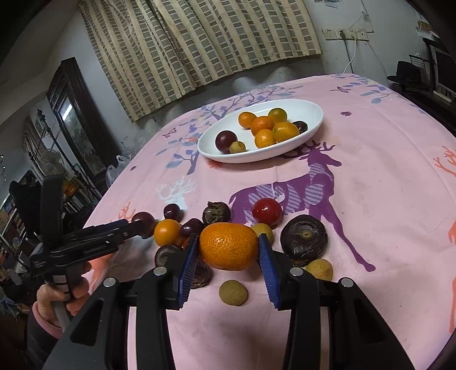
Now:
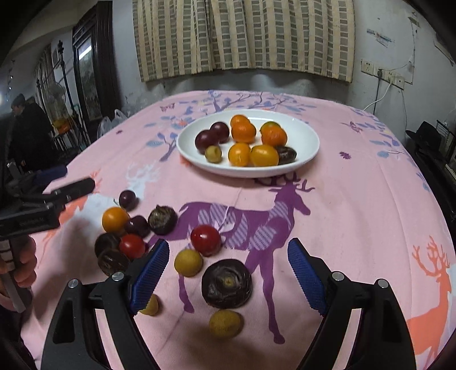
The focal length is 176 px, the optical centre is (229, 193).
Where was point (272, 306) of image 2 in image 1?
[349, 243]
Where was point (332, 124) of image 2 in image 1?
[323, 94]
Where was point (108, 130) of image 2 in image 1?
[117, 174]
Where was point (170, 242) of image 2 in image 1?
hidden
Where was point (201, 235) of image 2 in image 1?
[263, 209]
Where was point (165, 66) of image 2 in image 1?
[149, 101]
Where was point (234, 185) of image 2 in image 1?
[267, 166]
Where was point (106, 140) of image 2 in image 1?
[123, 179]
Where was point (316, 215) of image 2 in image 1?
[346, 163]
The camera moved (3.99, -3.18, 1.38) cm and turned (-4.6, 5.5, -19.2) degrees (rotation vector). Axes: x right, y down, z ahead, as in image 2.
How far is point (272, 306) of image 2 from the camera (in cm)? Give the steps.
Match in image 1: (349, 243)
Lens distortion: too large to triangulate
Depth by eye ≈ 12.5 cm
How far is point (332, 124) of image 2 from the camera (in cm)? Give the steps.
Match in image 1: (323, 94)
Lens distortion: too large to triangulate
Depth by eye ≈ 38.5 cm
